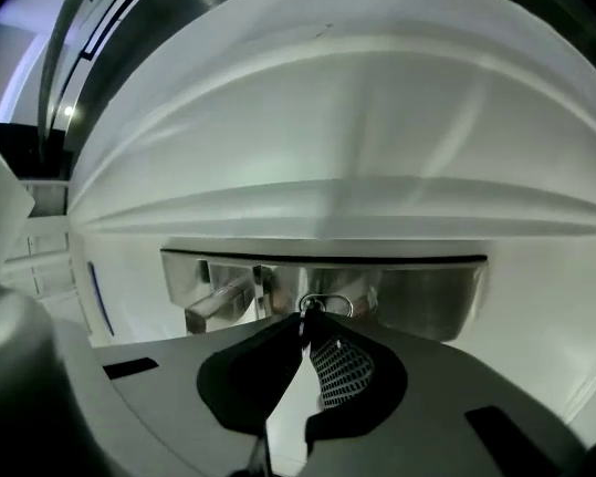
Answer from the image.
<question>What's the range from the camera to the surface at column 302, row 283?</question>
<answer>12.0 centimeters</answer>
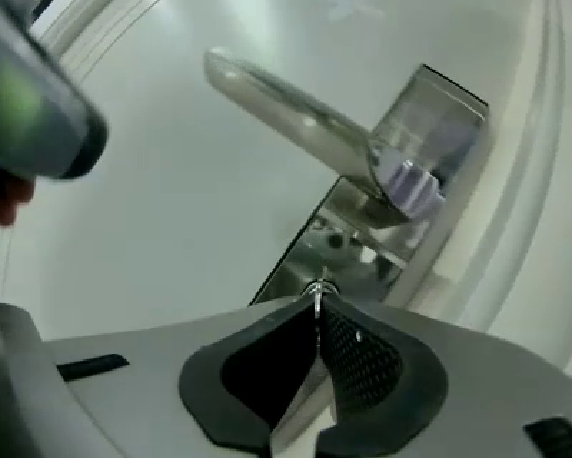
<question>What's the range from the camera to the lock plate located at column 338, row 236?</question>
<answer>12.9 centimeters</answer>
